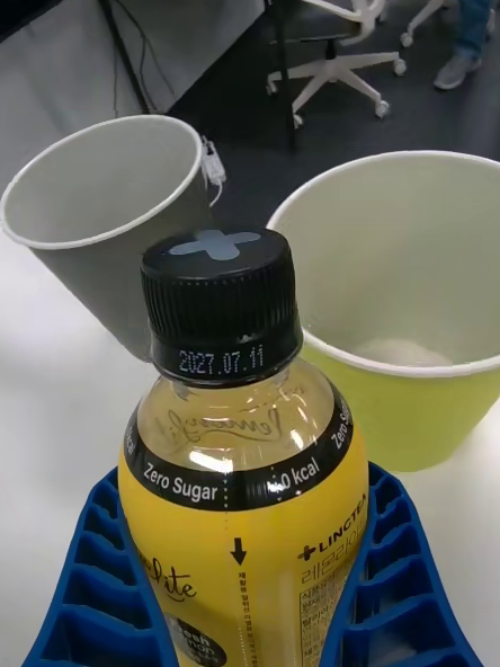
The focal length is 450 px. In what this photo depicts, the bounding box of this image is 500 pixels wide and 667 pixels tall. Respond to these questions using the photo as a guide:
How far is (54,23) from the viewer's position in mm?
1784

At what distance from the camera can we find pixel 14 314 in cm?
68.1

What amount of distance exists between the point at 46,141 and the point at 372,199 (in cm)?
195.7

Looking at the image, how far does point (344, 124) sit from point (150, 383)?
1.983 metres

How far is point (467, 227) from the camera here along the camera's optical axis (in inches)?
14.30

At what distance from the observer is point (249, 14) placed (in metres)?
3.019

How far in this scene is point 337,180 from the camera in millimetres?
359

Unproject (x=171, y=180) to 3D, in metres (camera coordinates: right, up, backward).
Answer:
(-0.092, 0.180, -0.521)

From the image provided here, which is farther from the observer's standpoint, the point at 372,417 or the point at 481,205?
the point at 481,205

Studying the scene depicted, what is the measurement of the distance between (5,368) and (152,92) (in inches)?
88.16

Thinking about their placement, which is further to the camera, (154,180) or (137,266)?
(154,180)

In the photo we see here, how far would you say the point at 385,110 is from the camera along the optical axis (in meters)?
2.073

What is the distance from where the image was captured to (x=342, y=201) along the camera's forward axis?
0.373 m

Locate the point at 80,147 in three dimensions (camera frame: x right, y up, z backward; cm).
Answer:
(-19.2, 21.1, -49.6)

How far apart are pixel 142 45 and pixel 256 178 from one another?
0.976 m

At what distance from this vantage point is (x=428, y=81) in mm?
2179

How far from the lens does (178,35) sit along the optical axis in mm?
2448

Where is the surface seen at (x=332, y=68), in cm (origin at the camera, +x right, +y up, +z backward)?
(41.2, 132.3, -217.9)

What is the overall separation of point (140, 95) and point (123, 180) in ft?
6.689

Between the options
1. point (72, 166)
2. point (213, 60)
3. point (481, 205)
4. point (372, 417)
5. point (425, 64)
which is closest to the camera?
point (372, 417)

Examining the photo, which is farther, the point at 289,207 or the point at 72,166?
the point at 72,166

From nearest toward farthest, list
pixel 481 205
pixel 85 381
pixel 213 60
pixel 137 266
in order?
pixel 481 205 → pixel 137 266 → pixel 85 381 → pixel 213 60

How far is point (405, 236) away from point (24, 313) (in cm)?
56.4
